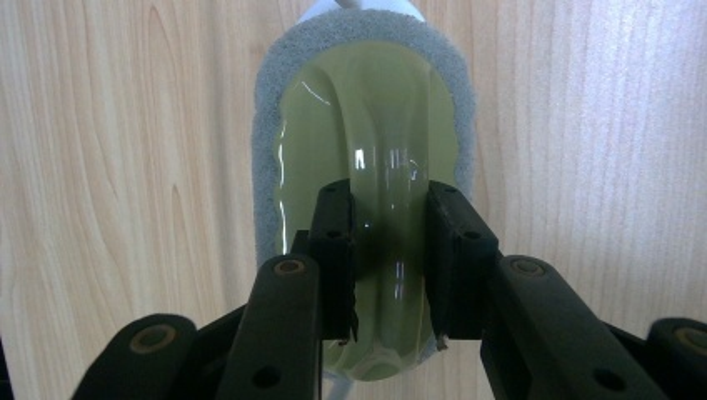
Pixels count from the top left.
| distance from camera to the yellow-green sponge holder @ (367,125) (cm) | 9.7 |
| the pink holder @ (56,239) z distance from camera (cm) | not visible |
